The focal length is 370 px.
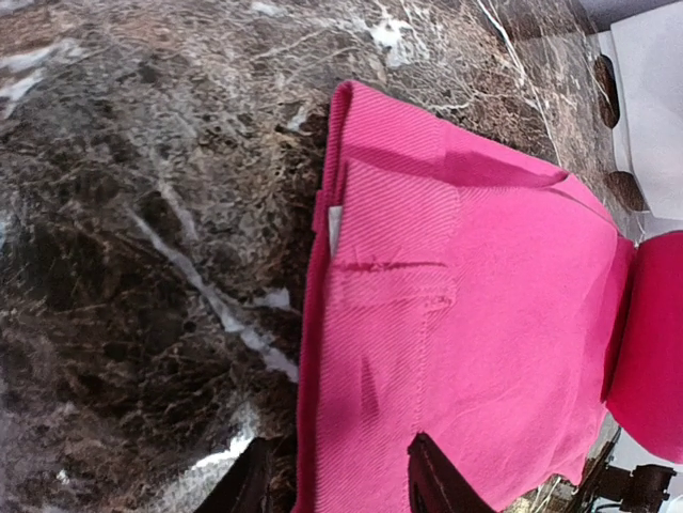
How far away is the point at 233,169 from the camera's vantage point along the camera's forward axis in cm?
9.8

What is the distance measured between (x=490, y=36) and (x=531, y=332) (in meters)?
0.17

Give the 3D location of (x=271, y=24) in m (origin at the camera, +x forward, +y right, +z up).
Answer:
(0.100, -0.019, 0.075)

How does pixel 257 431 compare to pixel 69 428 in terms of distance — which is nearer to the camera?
pixel 69 428

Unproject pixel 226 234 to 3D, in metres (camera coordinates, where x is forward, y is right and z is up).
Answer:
(0.098, -0.029, 0.006)

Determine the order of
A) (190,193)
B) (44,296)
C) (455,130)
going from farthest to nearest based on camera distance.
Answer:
(455,130) > (190,193) > (44,296)

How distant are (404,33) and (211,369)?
147 millimetres

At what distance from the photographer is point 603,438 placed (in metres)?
0.45

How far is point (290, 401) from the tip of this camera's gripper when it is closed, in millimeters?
26

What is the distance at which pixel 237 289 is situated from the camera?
100mm

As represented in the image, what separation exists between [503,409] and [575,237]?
11.7cm

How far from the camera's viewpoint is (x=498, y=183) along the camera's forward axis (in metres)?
0.15

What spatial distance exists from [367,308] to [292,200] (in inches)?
1.53

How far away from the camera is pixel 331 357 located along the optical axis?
100mm

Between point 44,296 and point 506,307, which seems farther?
point 506,307

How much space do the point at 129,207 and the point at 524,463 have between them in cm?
25.6

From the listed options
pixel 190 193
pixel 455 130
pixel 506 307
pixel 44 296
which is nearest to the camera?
pixel 44 296

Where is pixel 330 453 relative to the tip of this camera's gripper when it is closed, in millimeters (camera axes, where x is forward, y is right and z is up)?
(7, -3, -5)

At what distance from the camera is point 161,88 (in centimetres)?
8.4

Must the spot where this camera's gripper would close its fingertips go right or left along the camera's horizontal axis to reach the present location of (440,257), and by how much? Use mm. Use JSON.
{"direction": "right", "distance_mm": 34}

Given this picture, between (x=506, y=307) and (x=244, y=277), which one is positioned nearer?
(x=244, y=277)

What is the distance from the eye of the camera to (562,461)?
24.4 cm

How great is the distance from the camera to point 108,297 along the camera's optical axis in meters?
0.08

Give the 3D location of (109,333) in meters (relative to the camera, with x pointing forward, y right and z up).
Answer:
(0.080, -0.057, -0.019)

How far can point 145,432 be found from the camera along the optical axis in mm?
85

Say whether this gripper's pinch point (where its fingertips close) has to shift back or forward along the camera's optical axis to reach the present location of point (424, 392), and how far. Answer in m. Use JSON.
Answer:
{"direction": "forward", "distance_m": 0.036}
